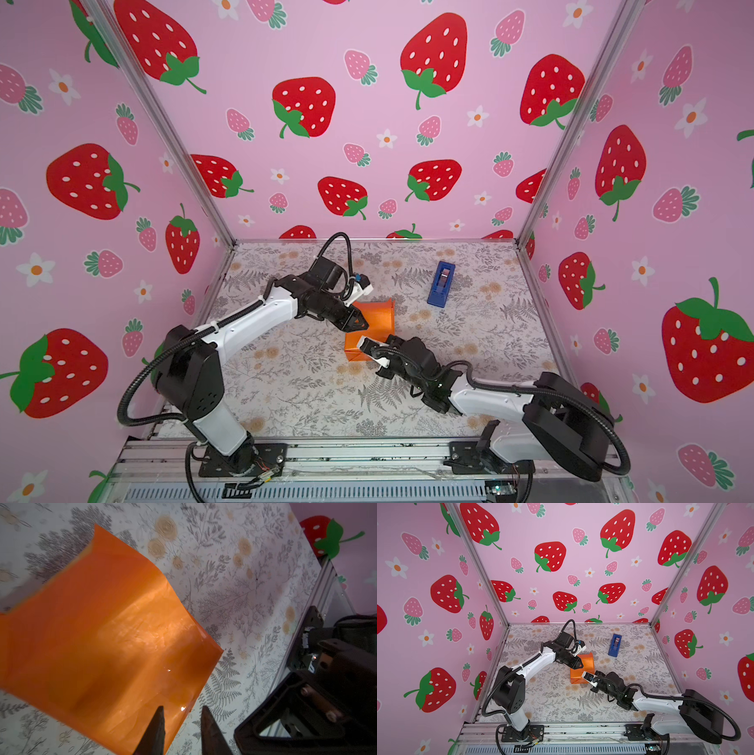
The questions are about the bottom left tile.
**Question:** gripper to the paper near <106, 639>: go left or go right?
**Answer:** Left.

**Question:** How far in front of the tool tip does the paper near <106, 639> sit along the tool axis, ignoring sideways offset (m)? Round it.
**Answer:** Roughly 0.05 m ahead of the tips.

